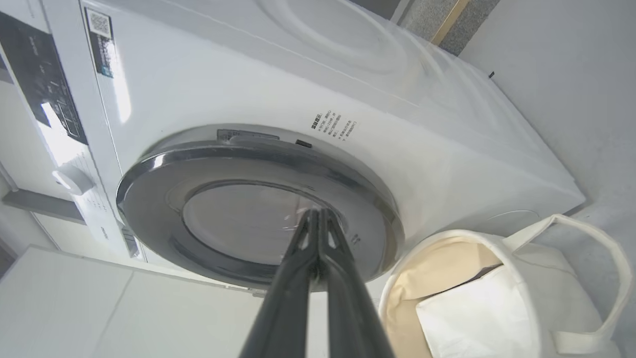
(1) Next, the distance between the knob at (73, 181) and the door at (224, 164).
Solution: about 31.0 cm
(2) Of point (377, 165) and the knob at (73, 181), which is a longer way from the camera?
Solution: the knob at (73, 181)
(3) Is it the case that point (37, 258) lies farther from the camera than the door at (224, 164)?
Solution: yes
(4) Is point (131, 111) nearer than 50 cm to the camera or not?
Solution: yes
